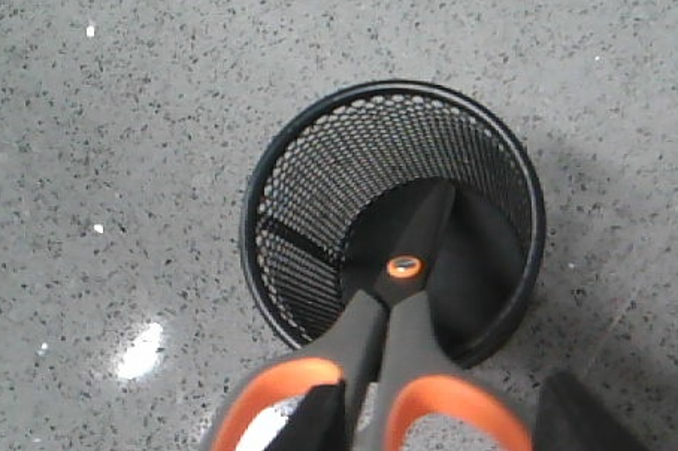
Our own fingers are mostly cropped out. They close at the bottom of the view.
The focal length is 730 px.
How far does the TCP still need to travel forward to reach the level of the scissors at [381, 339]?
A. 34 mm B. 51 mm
A. 34 mm
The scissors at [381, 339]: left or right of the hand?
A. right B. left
B. left
